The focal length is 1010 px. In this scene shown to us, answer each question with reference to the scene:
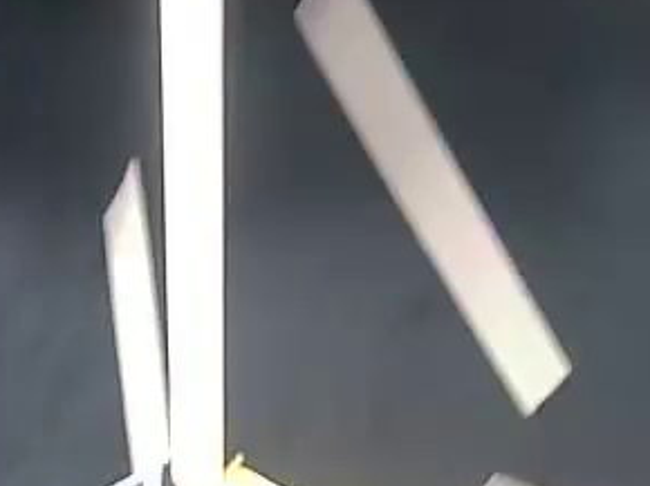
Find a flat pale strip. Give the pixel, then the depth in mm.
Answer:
[431,178], 438 mm

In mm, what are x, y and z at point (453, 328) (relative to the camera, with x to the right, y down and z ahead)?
(51, 34, 404)

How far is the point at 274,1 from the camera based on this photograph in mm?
485

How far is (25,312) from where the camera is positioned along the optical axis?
1.307 ft

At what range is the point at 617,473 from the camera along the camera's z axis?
1.233ft

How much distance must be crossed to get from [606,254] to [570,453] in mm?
89

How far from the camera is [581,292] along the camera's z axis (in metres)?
0.41

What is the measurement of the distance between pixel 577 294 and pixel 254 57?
0.584ft

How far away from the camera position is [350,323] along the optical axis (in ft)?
1.33

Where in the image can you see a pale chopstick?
[191, 131]

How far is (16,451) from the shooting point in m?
0.37

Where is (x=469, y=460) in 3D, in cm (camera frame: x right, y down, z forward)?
(5.4, 8.1, 37.6)

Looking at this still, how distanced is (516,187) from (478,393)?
0.313 feet

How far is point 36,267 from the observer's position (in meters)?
0.41

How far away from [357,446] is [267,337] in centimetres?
5.7

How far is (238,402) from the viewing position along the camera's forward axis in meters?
0.39
